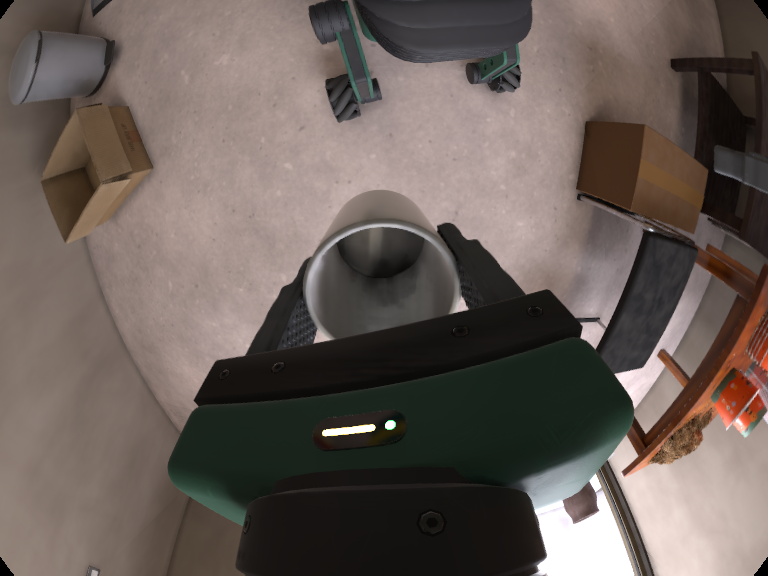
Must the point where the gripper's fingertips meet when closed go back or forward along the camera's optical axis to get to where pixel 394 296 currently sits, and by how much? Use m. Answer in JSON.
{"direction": "forward", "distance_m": 0.020}

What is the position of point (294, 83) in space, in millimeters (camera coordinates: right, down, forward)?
(-238, -544, 588)

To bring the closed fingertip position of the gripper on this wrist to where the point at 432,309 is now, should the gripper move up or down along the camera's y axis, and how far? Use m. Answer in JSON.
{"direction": "down", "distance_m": 0.034}

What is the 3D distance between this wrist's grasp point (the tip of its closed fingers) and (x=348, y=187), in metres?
0.618

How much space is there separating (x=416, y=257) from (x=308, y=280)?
0.113 meters

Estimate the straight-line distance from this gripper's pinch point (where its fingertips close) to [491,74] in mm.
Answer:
623

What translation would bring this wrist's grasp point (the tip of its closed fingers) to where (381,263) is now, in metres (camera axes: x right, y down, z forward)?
(0.000, 0.001, 0.041)

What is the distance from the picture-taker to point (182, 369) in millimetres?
1092

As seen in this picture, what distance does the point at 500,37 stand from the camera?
0.820 ft

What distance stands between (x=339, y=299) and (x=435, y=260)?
67 millimetres

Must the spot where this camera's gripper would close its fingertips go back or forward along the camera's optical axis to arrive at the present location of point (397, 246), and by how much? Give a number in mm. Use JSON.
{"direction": "forward", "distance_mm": 34}

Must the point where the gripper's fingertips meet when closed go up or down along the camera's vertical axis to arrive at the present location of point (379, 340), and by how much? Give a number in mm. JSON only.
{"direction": "down", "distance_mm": 35}

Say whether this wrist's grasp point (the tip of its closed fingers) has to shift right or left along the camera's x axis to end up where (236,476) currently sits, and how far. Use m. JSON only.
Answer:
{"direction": "left", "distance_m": 0.029}

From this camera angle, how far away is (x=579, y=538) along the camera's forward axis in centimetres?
224.2

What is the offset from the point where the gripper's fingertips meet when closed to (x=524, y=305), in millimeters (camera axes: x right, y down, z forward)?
(40, 26, -115)

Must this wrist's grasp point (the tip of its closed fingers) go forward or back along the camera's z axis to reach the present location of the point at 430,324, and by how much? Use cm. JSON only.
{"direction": "back", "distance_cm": 11.1}

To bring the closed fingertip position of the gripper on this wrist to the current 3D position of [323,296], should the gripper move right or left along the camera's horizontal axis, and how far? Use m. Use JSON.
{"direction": "left", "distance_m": 0.033}

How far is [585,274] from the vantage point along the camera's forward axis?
88.1 cm

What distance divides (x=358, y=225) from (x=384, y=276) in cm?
11.4

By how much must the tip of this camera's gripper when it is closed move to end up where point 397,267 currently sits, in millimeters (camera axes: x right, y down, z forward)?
(13, 5, 43)
